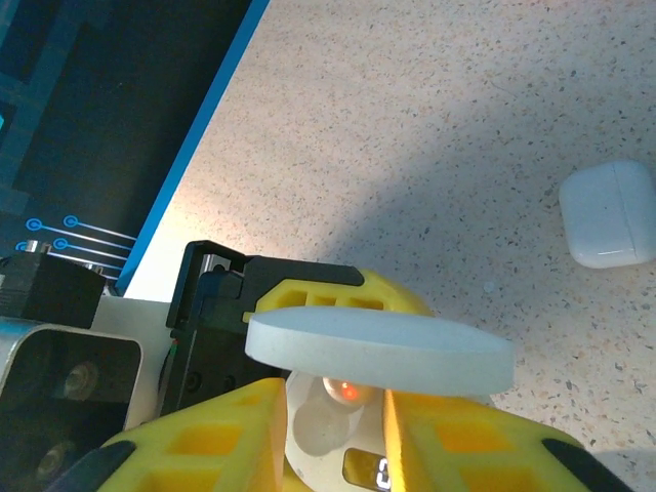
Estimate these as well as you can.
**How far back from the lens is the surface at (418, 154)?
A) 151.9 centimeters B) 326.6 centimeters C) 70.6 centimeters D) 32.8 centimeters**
D

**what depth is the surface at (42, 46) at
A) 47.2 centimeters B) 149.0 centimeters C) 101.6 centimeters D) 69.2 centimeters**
A

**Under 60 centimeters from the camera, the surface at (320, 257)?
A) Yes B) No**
A

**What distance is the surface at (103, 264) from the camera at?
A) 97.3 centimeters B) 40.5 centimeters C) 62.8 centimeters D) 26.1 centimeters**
C

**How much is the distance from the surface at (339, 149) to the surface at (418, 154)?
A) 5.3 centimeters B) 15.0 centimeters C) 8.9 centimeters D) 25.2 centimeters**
C

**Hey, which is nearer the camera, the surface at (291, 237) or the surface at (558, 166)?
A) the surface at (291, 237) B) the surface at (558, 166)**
B

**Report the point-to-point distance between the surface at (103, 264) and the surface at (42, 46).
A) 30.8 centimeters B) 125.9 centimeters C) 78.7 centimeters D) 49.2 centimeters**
A

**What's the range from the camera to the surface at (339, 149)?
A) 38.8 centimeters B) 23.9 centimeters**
A

